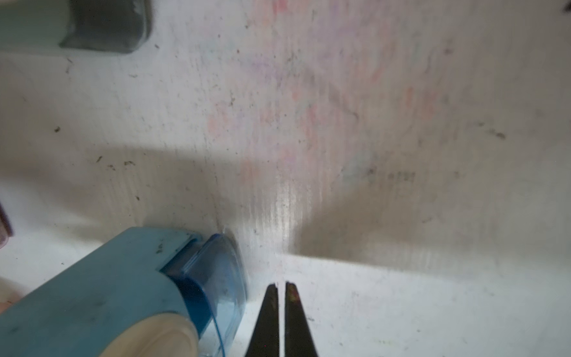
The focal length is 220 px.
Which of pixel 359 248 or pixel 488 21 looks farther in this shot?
pixel 359 248

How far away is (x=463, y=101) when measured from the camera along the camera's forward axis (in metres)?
0.073

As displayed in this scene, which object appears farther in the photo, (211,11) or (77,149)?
(77,149)

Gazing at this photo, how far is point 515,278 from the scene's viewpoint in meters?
0.089

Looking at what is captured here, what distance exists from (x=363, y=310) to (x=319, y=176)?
0.070m

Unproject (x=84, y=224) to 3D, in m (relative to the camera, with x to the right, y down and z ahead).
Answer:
(-0.131, 0.028, 0.137)

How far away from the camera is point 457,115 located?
75 mm

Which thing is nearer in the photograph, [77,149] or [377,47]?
[377,47]

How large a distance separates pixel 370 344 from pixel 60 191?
0.659 ft

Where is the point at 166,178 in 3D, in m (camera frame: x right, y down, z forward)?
(-0.061, 0.000, 0.110)

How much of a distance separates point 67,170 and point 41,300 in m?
0.073

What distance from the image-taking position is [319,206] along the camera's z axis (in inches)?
3.85

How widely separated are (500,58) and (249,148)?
88 mm

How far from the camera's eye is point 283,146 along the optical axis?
3.59 inches

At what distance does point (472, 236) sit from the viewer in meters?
0.088

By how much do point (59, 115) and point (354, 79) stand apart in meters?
0.148

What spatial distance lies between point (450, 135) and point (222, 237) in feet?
0.354

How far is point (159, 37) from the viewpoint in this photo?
8.6 centimetres

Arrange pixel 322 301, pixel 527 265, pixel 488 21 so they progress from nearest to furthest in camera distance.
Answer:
1. pixel 488 21
2. pixel 527 265
3. pixel 322 301

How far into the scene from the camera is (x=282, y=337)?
0.424 ft

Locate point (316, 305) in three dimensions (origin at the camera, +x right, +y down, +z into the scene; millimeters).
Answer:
(17, 63, 118)

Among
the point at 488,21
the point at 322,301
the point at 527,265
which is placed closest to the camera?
the point at 488,21

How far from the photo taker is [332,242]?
103mm
